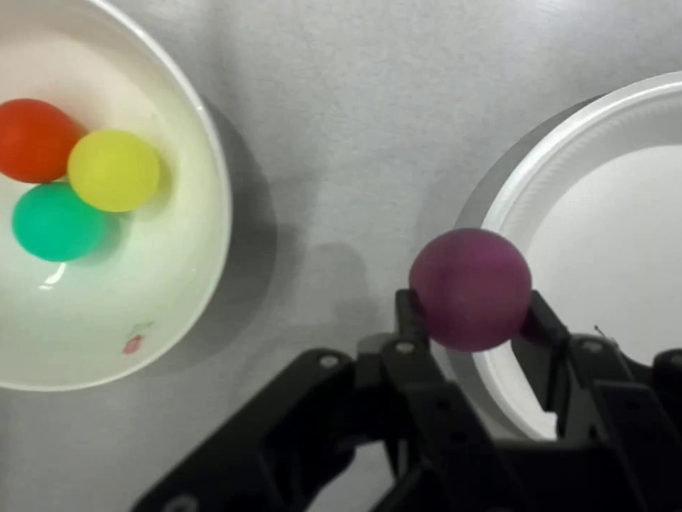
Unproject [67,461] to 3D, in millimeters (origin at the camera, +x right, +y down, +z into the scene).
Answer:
(-178, 134, 350)

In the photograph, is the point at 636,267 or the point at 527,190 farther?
the point at 636,267

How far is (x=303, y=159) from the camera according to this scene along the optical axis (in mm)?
286

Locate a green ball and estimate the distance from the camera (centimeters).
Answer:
[58,222], 25.5 centimeters

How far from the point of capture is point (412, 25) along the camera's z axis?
0.865 ft

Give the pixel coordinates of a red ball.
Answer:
(30, 141)

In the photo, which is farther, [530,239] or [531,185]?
[530,239]

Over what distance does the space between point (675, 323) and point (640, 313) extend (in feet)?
0.075

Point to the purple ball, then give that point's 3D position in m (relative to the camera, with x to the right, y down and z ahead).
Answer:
[471, 288], at (0.040, 0.010, 0.157)

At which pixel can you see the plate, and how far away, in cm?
[666,249], 29.0 cm

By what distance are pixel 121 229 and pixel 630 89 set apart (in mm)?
270

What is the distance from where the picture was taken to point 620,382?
0.342 ft

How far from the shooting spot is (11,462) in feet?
1.153

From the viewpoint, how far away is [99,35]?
235 mm

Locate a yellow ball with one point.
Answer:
(113, 170)

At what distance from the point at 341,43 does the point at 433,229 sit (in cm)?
11.1

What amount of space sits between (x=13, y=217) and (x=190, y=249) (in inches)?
3.13

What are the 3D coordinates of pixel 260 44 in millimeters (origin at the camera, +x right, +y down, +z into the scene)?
(-41, -108, 269)

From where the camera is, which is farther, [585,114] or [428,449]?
[585,114]

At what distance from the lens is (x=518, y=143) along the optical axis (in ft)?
0.909

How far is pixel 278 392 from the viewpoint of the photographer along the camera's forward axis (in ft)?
0.360

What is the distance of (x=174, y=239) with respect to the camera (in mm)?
284
